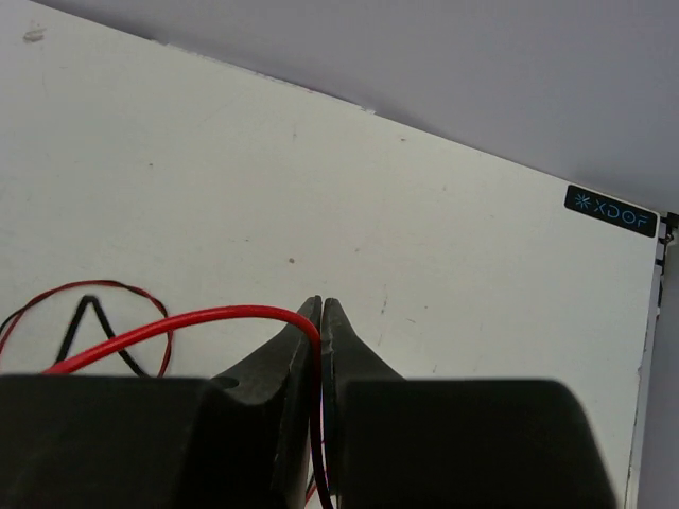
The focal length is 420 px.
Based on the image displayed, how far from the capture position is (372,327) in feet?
1.445

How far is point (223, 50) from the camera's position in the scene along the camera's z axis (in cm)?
53.8

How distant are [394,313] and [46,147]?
0.458 metres

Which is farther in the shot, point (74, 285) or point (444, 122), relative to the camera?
point (444, 122)

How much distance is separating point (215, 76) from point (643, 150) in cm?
50.6

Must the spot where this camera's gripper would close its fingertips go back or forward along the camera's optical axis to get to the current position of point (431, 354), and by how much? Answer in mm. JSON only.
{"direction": "forward", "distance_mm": 284}

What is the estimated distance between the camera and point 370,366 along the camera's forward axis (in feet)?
0.280

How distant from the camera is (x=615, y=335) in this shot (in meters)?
0.447

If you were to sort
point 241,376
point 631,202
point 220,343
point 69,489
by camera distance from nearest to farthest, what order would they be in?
1. point 69,489
2. point 241,376
3. point 220,343
4. point 631,202

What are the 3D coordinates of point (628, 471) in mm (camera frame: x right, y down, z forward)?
(285, 208, 405)

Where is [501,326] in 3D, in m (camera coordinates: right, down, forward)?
(0.174, 0.070, 0.446)

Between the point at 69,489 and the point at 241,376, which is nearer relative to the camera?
the point at 69,489

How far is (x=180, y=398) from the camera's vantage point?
0.034 m

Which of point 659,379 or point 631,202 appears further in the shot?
point 631,202

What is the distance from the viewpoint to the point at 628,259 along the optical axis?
1.562 ft

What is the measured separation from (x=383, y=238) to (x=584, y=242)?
0.235 m

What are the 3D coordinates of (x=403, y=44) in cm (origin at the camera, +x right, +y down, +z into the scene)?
(6.6, -22.4, 42.7)

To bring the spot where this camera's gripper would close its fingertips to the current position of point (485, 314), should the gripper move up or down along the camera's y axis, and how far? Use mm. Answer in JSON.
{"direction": "down", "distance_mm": 42}

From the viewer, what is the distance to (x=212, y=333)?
432 mm

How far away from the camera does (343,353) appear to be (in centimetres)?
9.2

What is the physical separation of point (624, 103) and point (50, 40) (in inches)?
27.15

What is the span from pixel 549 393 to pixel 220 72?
59.2 centimetres

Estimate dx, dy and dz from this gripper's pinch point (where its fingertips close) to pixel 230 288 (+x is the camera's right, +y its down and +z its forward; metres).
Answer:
(-0.111, 0.014, 0.299)

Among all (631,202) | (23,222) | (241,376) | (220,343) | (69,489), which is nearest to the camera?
(69,489)

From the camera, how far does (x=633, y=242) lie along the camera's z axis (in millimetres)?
483

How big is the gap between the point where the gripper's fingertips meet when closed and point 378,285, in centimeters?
31.0

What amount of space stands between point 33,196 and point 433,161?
0.472 m
